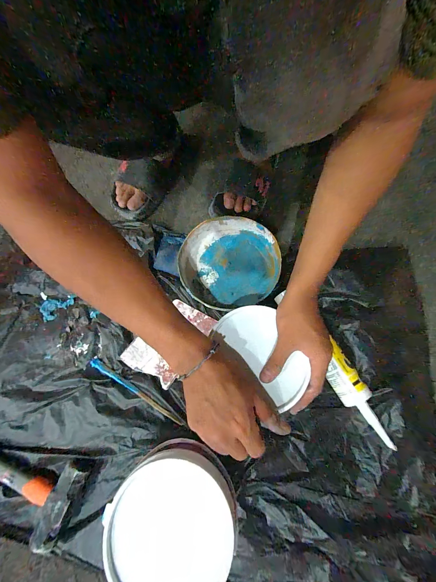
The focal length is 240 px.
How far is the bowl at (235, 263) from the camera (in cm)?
49.7
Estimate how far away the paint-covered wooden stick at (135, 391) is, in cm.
43.0
